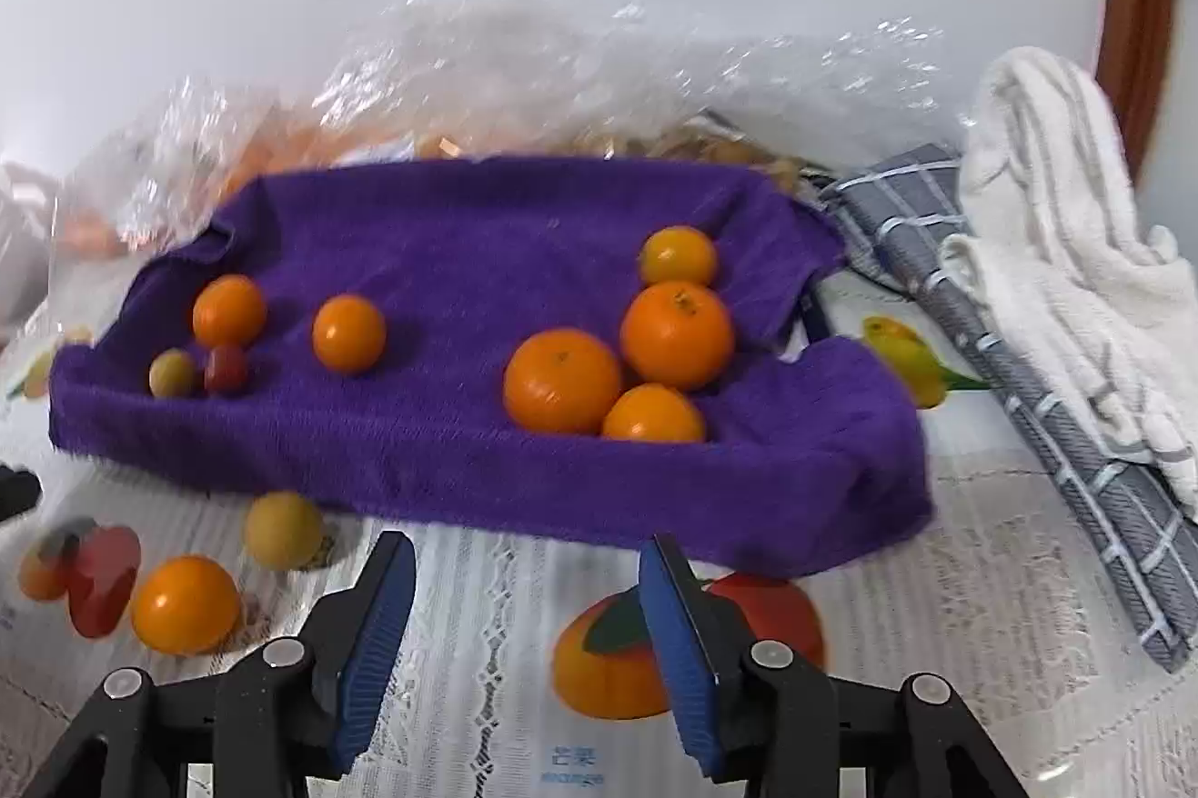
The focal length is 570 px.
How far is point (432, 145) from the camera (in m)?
0.324
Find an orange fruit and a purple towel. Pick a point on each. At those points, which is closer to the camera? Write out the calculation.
Orange fruit: at (563, 378), depth ≈ 18.5 cm
Purple towel: at (472, 259), depth ≈ 28.6 cm
Depths: 18.5 < 28.6
Closer: orange fruit
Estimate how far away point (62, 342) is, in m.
0.291
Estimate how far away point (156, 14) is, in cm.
32.6
